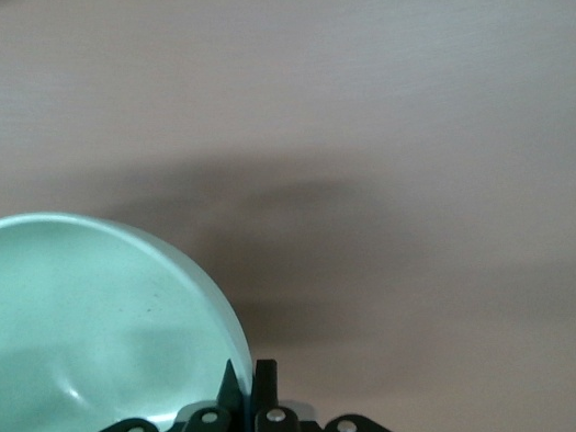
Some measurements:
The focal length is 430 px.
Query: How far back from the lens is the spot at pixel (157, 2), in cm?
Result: 22 cm.
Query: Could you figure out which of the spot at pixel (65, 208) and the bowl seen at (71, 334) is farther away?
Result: The spot at pixel (65, 208).
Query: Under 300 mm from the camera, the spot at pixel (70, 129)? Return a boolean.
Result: True
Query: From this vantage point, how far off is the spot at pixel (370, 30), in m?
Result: 0.21 m.
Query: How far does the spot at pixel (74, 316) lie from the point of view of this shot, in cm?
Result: 18 cm.
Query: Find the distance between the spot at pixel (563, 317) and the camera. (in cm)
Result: 23 cm.
